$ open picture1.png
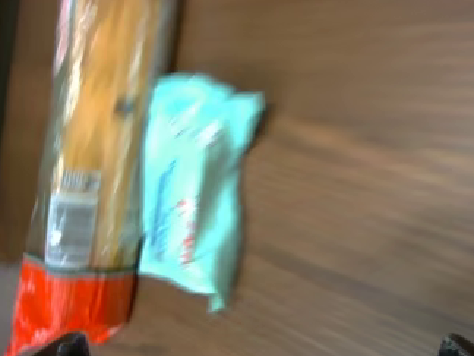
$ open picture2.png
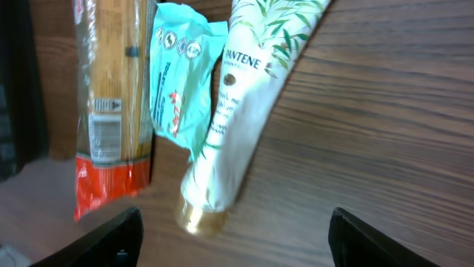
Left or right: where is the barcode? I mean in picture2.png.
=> left
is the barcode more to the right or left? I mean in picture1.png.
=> left
